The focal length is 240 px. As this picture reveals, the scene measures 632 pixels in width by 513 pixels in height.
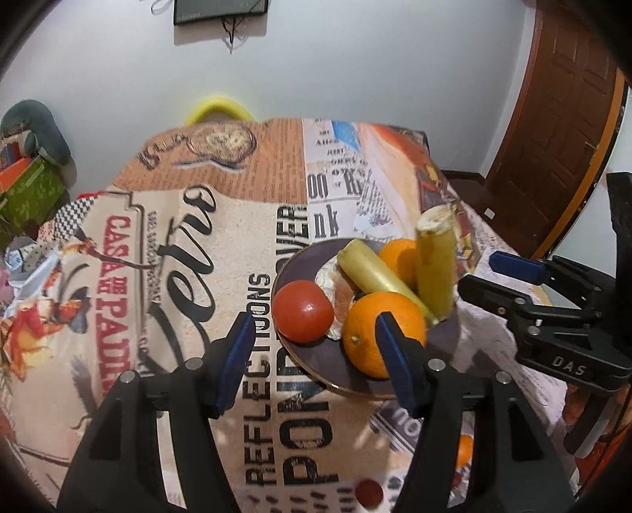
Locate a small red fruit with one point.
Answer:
(368, 493)

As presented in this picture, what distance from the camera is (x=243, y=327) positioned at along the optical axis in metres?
0.100

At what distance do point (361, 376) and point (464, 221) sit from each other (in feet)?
1.030

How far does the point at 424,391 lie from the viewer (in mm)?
65

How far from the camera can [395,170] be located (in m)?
0.385

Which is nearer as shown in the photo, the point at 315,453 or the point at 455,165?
the point at 315,453

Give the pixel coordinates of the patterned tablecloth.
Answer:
(197, 256)

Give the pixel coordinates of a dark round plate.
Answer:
(328, 371)

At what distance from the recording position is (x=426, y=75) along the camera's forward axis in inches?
40.32

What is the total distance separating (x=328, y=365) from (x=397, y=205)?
0.255 meters

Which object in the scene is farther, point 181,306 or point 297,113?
point 297,113

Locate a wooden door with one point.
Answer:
(561,118)

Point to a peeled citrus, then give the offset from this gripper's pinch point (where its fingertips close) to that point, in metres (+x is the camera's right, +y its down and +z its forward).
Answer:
[335,287], offset (0.018, -0.004, 0.095)

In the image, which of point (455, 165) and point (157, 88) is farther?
point (455, 165)

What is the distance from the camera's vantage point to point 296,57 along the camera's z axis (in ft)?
2.755

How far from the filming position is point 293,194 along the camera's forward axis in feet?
1.153

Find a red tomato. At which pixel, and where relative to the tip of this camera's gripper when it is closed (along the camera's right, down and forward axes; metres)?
(303, 310), offset (-0.009, 0.005, 0.039)

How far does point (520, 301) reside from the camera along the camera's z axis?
0.321ft

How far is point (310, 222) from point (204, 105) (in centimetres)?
97.5

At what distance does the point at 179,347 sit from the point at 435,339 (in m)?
0.239

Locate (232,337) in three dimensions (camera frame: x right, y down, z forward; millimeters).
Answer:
(-35, 34, 93)

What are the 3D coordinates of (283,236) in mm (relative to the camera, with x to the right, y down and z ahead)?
(-41, -22, 298)

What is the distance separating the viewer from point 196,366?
7.2 centimetres
